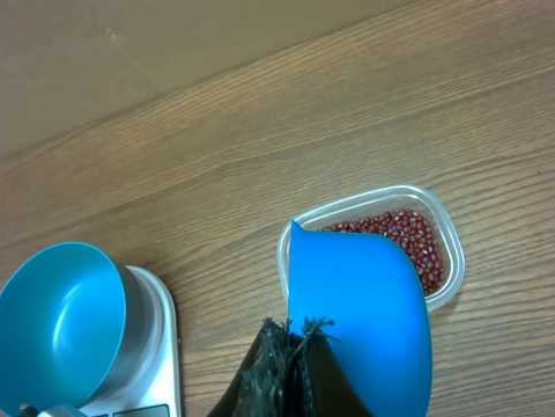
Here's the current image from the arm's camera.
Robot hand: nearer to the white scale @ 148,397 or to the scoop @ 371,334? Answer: The scoop
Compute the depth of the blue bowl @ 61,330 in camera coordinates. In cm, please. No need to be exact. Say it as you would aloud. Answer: Forty-three centimetres
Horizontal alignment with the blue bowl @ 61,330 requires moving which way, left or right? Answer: Left
